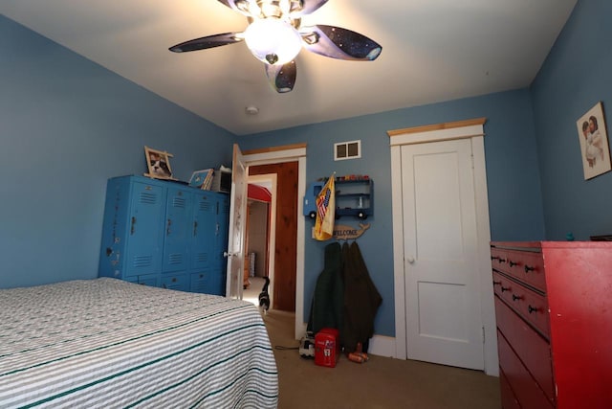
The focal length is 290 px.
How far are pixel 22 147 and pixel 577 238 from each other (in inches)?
144

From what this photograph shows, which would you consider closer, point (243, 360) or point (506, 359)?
point (243, 360)

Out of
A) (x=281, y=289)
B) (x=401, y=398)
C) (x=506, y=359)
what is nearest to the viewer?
(x=506, y=359)

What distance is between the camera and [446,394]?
6.88 feet

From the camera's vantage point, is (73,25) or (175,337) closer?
(175,337)

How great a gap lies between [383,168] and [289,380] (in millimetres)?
2146

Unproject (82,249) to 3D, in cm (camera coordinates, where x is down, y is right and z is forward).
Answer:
(34, -171, 218)

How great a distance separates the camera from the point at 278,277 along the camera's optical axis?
15.1 feet

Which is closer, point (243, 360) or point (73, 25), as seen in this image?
point (243, 360)

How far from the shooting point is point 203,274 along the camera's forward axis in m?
2.91

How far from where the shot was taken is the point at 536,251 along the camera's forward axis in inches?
42.1

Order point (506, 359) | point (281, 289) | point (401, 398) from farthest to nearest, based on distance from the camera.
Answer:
point (281, 289)
point (401, 398)
point (506, 359)

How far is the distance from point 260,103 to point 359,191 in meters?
1.38

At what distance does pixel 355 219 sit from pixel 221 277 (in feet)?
5.23

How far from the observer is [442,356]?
2609mm

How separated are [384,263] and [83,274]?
2594 millimetres

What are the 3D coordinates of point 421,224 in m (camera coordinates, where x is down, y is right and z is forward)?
(0.20, 1.13, 2.81)

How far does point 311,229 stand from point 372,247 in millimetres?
706

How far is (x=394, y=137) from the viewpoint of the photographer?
2975 mm

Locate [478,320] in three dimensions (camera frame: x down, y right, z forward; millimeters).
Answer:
(1025, 1530, 2531)

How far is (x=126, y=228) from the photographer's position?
222cm

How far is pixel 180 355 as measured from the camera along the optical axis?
37.4 inches

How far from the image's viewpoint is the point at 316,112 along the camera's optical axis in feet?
10.2
